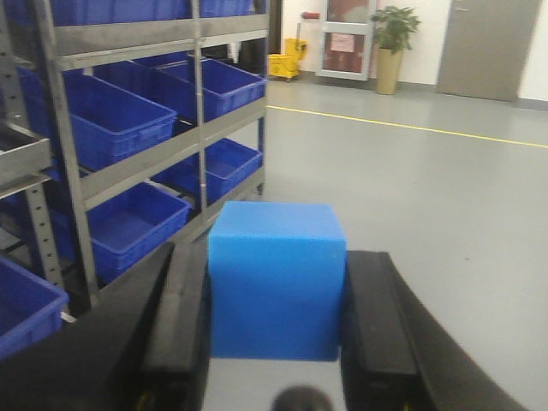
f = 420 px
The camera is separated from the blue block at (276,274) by 0.10 metres.
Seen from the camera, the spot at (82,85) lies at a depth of 1.51 metres.
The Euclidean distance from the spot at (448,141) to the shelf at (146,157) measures 2.68 metres.
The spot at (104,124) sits 1.56 metres from the camera.
